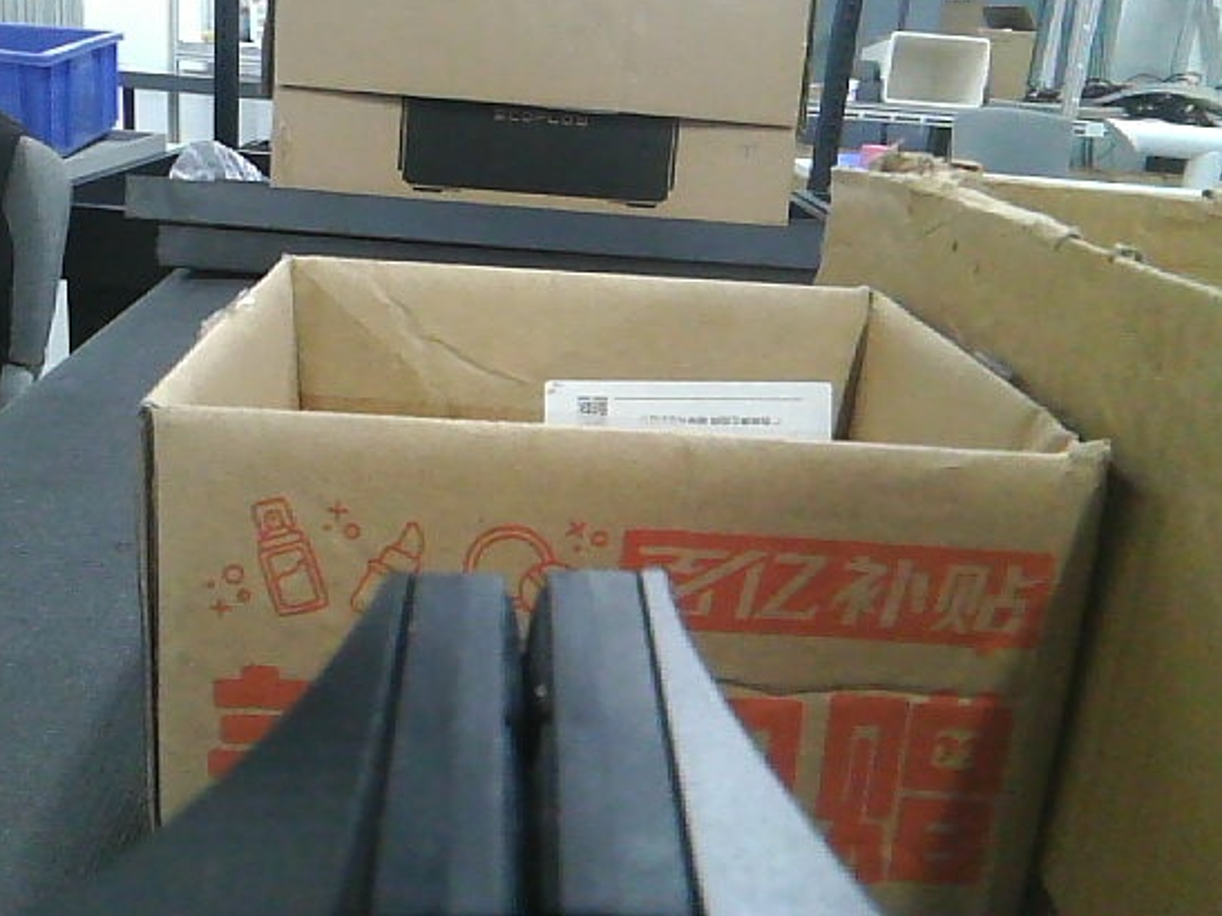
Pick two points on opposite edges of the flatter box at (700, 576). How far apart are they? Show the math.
Actual span ≈ 20.1 cm
Endpoints: (149, 500), (1076, 628)
Span in pixels = √((1076 - 149)² + (628 - 500)²) = 936 px
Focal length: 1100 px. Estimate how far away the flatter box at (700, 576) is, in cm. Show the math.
Distance = focal length · actual span / span in pixels = 1100 · 20.1 / 936 = 23.6 cm
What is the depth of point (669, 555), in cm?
23.2
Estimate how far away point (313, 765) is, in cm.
7.4
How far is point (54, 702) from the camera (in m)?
0.379
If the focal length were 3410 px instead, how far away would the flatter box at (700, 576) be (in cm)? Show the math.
Distance = focal length · actual span / span in pixels = 3410 · 20.1 / 936 = 73.2 cm
